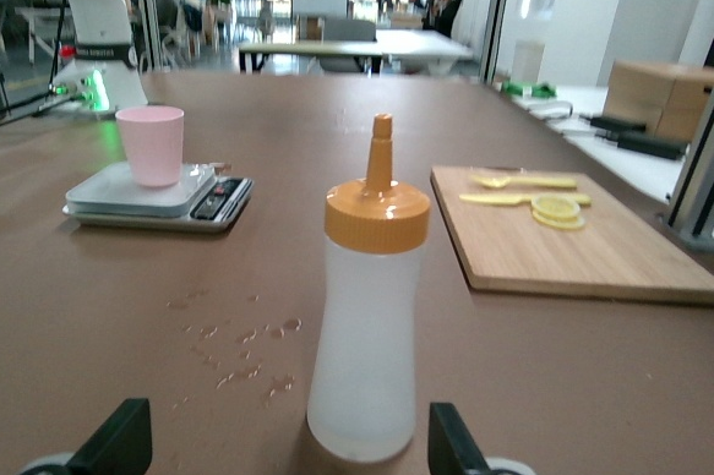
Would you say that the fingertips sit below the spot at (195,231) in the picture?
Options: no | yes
yes
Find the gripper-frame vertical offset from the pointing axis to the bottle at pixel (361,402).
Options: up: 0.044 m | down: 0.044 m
down: 0.044 m
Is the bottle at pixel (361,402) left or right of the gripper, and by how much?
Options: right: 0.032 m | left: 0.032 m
right: 0.032 m
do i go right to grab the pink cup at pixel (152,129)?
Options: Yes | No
No
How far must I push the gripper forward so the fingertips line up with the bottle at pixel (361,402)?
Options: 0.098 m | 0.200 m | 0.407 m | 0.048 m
0.098 m
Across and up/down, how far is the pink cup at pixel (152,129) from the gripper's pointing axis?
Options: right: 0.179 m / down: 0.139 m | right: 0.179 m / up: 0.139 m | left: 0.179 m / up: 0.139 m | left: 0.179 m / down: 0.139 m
left: 0.179 m / up: 0.139 m
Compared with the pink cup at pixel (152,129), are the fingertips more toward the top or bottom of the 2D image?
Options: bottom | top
bottom
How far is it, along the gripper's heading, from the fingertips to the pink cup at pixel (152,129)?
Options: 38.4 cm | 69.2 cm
38.4 cm
